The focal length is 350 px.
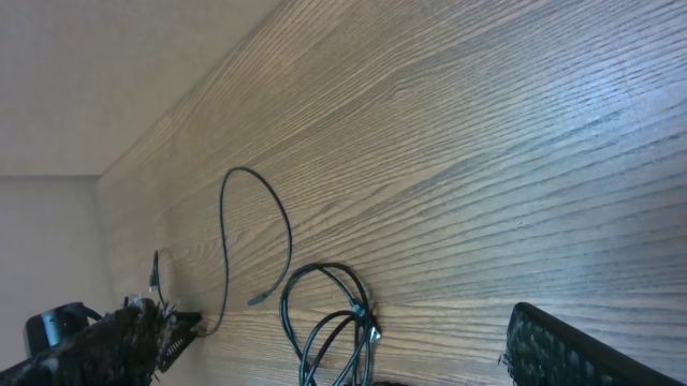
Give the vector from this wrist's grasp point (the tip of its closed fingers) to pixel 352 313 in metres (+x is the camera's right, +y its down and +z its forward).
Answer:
(0.014, 0.098, 0.284)

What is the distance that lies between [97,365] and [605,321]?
0.982 feet

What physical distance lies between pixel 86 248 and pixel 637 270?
43.76 inches

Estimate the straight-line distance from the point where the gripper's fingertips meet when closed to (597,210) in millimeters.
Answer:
233

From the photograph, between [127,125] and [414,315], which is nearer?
[414,315]

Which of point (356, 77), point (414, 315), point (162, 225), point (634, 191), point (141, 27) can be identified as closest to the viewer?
point (634, 191)

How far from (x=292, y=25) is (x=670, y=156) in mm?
379

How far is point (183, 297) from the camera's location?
0.663 metres

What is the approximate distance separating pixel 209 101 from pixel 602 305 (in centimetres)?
54.7

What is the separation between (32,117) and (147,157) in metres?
0.193

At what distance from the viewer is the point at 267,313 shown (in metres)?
0.496

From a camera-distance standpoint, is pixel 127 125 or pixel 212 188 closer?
pixel 212 188

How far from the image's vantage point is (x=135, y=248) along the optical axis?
804 millimetres

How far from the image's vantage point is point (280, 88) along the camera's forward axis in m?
0.441

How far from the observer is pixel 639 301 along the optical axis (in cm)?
23.1

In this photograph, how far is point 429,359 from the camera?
0.335 metres

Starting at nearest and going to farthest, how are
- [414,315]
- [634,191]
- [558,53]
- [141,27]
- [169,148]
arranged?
1. [634,191]
2. [558,53]
3. [414,315]
4. [141,27]
5. [169,148]

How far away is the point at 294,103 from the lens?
42.7 cm

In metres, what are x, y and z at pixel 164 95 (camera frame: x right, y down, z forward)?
(-0.300, -0.164, 0.592)

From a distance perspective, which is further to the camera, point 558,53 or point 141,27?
point 141,27

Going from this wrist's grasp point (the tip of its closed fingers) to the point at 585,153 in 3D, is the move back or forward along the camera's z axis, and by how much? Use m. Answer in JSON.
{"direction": "forward", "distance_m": 0.149}

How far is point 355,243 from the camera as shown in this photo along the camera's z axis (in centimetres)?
38.3

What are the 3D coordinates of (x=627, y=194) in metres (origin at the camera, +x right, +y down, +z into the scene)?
(0.192, 0.002, 0.231)

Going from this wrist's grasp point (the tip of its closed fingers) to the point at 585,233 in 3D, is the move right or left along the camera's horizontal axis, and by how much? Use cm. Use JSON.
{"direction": "right", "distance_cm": 17.6}

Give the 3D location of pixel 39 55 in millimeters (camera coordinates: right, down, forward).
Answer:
(-373, -169, 427)

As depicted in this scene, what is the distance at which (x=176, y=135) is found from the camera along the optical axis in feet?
2.065

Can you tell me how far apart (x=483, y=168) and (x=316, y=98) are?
0.680ft
